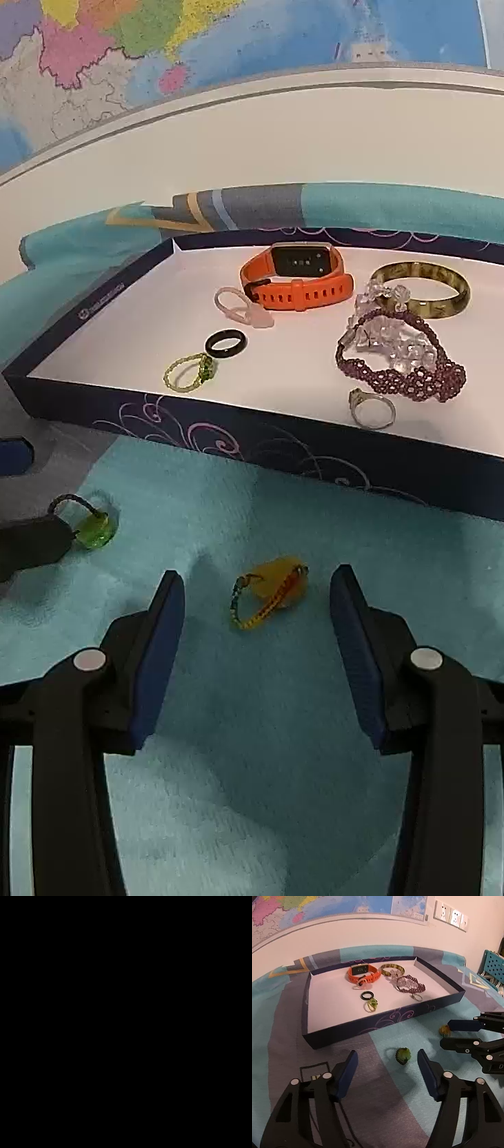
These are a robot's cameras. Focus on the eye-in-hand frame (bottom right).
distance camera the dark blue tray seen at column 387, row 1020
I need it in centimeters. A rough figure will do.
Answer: 16 cm
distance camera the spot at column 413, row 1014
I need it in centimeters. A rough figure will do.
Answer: 17 cm
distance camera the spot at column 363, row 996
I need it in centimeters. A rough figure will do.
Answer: 20 cm
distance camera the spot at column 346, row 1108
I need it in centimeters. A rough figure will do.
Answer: 10 cm
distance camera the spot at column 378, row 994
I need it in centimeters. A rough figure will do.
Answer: 21 cm
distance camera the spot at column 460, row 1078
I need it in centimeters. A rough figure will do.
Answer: 11 cm
